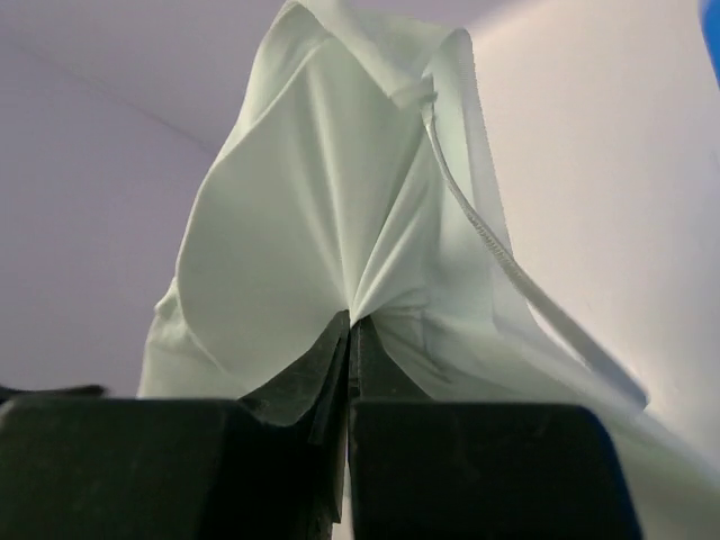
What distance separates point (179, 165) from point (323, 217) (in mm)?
893

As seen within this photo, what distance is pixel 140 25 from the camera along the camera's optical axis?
673mm

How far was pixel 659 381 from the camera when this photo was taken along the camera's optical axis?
0.31m

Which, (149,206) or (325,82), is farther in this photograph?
(149,206)

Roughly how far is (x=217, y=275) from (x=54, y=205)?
30.81 inches

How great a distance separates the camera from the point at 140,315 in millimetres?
822

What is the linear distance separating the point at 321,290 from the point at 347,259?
17mm

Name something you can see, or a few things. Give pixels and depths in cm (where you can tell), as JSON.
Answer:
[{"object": "thin strap", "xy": [482, 233]}, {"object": "pale mint-white bra", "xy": [304, 213], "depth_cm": 14.6}]

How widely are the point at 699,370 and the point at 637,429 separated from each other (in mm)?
56

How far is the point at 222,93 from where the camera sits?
802 mm

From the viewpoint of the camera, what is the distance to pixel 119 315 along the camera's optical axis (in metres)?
0.80

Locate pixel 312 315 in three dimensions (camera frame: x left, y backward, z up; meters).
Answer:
(0.019, -0.151, -0.016)

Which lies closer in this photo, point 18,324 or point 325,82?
point 325,82

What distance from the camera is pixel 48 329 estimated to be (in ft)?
2.35

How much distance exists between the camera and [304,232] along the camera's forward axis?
0.482 feet

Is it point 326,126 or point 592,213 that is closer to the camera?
point 326,126

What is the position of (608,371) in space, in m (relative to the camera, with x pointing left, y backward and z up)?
(-0.176, -0.324, -0.077)

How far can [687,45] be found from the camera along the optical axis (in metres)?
0.36
